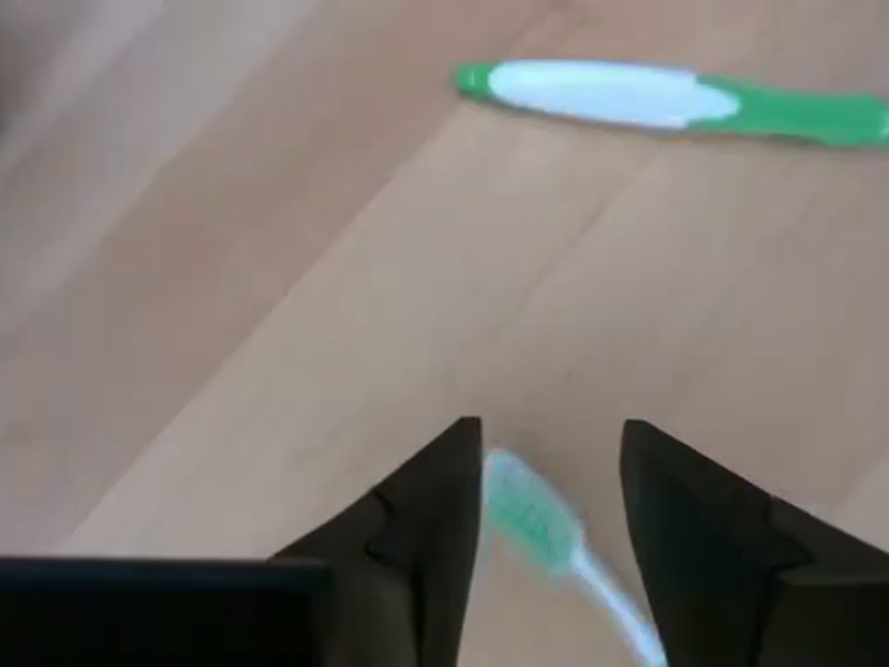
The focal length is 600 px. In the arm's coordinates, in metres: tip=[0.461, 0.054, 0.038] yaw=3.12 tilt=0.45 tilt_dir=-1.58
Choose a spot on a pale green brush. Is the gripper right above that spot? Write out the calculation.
Pale green brush: pixel (549, 538)
Where the gripper would land: (536, 432)
Offset right in the picture ≈ 0.004 m
Offset up in the picture ≈ -0.027 m
Picture right, in the arm's axes = (cos(yaw), sin(yaw)) = (cos(3.12), sin(3.12)) = (-1.000, 0.022)
Picture up, in the arm's axes = (-sin(yaw), cos(yaw)) = (-0.022, -1.000)
Move = offset right × picture right + offset up × picture up = 0.004 × (-1.000, 0.022) + (-0.027) × (-0.022, -1.000) = (-0.003, 0.027) m
Target = tip + move = (0.461, 0.054) + (-0.003, 0.027) = (0.458, 0.081) m
Length of the move = √((-0.003)² + 0.027²) = 0.027 m
Lined up (within 0.02 m)? 0.027 ≥ 0.02, so no
